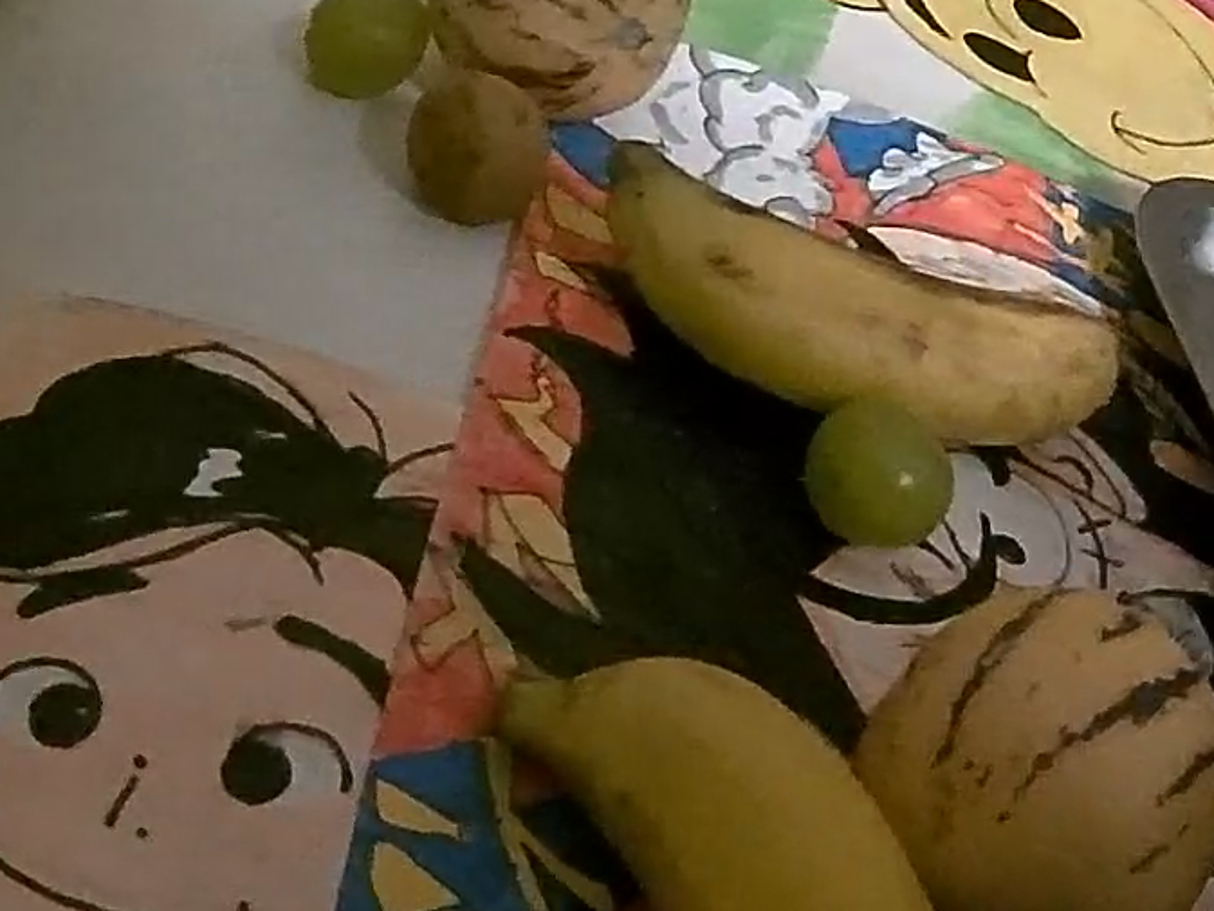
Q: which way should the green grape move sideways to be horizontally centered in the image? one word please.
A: left
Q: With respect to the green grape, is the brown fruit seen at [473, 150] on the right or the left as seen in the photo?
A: left
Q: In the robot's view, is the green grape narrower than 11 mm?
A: no
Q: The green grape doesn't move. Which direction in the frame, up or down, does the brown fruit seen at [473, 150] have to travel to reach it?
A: down
